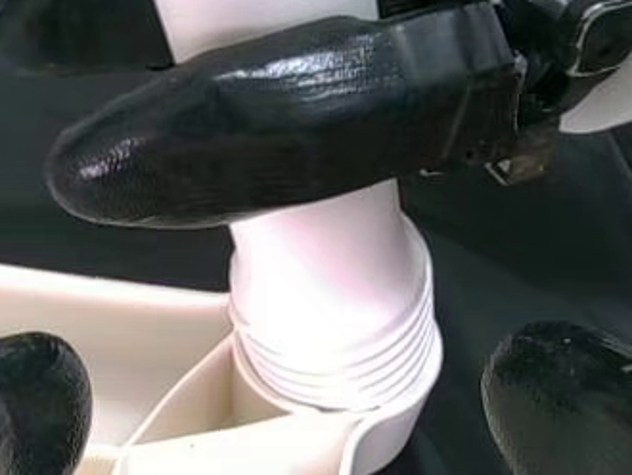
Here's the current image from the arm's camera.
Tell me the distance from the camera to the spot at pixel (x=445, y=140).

4.8 in

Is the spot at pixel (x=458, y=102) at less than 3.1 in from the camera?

no

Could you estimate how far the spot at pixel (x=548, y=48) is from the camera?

4.7 in

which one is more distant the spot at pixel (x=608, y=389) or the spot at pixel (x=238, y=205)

the spot at pixel (x=238, y=205)

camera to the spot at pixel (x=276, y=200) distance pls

4.5 in

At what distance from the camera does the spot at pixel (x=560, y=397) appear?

3.4 in

